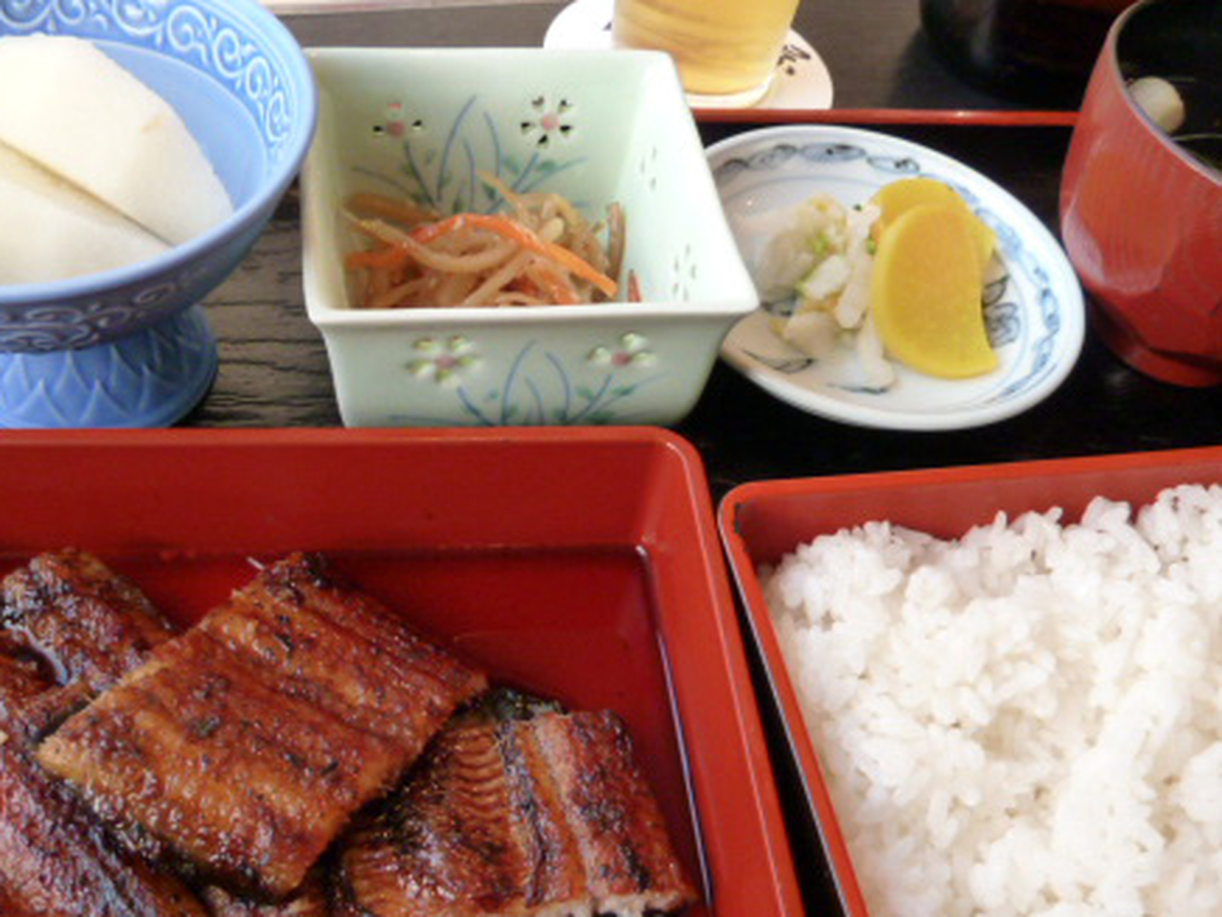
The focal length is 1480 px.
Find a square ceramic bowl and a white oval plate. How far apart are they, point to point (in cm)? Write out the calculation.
Square ceramic bowl: at (522, 150), depth ≈ 36.1 cm
White oval plate: at (1010, 304), depth ≈ 36.1 cm
Offset across the image ≈ 12.5 cm
Depth offset = 36.1 - 36.1 = 0.0 cm
Total distance = √(offset across the image² + depth offset²) = √(12.5² + 0.0²) = 12.5 cm
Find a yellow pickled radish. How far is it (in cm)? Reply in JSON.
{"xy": [931, 295], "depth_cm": 35.0}
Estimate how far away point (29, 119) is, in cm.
29.7
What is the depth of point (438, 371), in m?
0.305
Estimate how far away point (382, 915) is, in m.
0.261
